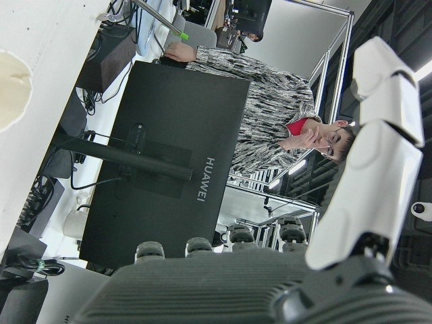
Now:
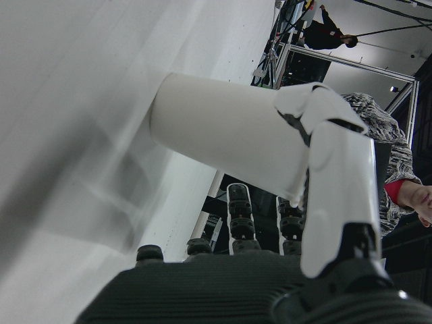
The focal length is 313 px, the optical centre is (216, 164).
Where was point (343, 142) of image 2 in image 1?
moved
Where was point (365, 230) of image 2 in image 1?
on the gripper
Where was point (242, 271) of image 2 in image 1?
on the gripper
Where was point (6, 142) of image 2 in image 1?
out of view
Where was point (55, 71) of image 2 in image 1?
out of view
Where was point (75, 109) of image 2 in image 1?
out of view
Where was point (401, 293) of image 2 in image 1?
on the gripper
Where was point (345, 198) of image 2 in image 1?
moved
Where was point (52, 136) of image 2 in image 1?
out of view
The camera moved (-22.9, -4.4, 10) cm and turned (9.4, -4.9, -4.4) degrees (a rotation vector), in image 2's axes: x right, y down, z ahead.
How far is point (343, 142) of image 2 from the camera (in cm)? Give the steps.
Match in image 1: it moved, so can't triangulate
Depth ≈ 8.7 cm
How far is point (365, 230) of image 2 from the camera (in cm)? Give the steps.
Match in image 1: it moves with the camera, so can't triangulate
Depth ≈ 7.7 cm
